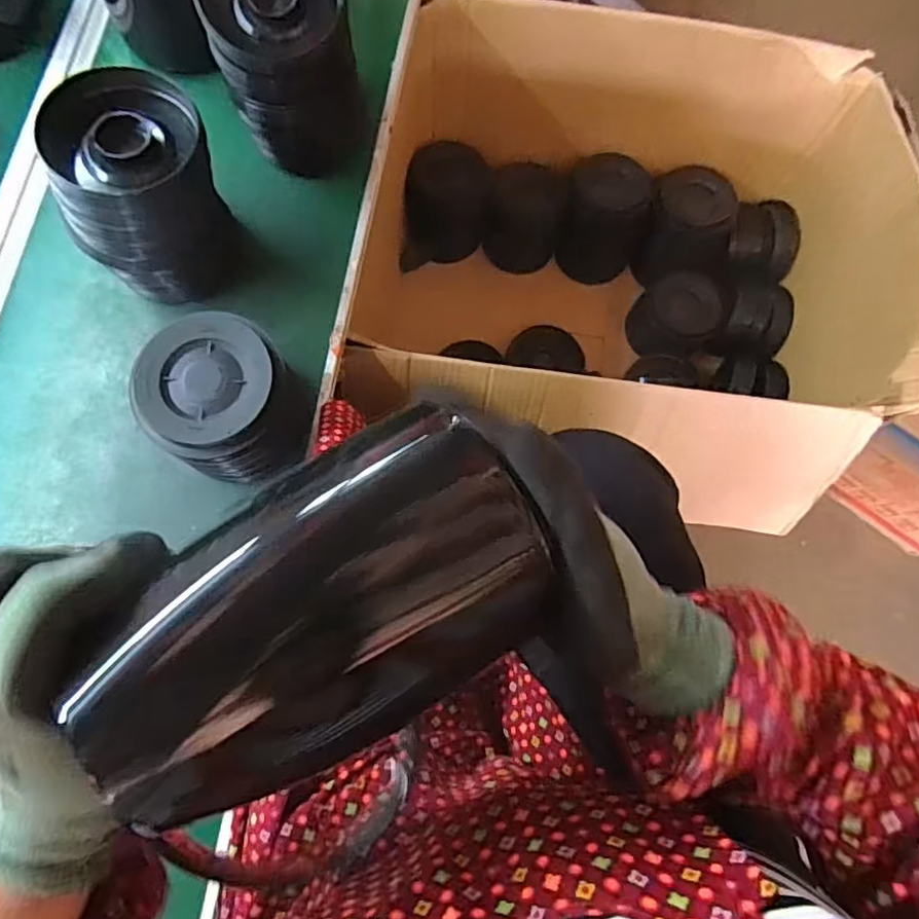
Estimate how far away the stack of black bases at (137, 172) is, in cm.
56.0
